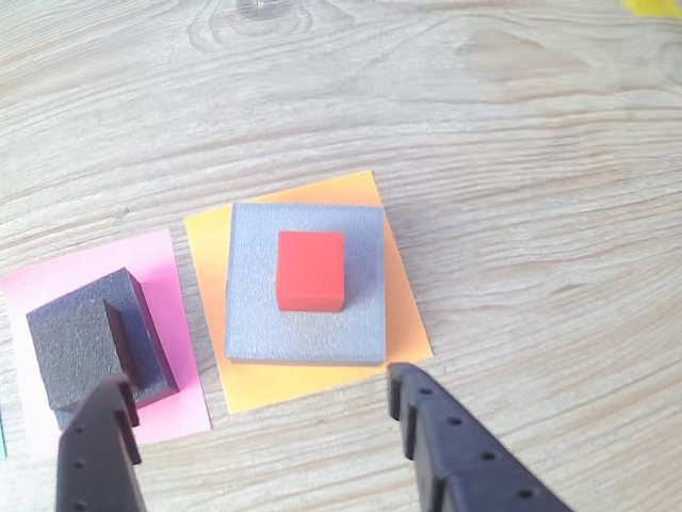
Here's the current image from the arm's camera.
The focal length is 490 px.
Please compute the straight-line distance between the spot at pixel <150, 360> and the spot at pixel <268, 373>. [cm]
About 6.8 cm.
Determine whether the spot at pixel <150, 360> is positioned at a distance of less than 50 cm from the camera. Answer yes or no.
Yes.
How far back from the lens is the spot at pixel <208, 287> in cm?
About 29.0 cm.
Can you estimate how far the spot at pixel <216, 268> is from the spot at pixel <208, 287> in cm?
About 1.3 cm.
